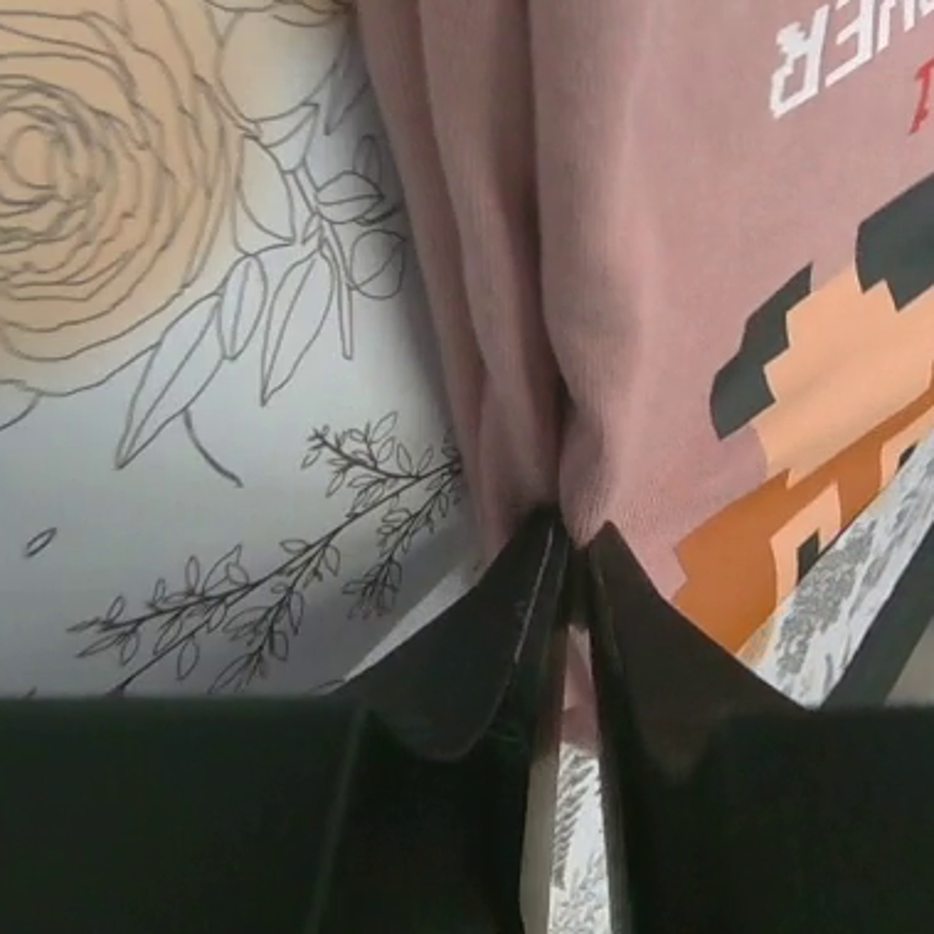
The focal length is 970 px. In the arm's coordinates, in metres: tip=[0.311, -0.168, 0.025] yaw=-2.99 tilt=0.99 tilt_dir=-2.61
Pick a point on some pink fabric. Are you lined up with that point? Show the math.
Pink fabric: pixel (701, 358)
Where the gripper would land if lowered straight down: (506, 505)
Error right in the picture ≈ 0.023 m
Error up in the picture ≈ 0.024 m
Picture right, in the arm's axes = (cos(yaw), sin(yaw)) = (cos(-2.99), sin(-2.99)) = (-0.989, -0.151)
Picture up, in the arm's axes = (-sin(yaw), cos(yaw)) = (0.151, -0.989)
Move = error right * picture right + error up * picture up = 0.023 * (-0.989, -0.151) + 0.024 * (0.151, -0.989) = (-0.019, -0.027) m
Goal = tip + move = (0.311, -0.168) + (-0.019, -0.027) = (0.292, -0.195) m
Distance to move = sqrt((-0.019)^2 + (-0.027)^2) = 0.033 m
Lined up (within 0.02 m)? 0.033 >= 0.02, so no
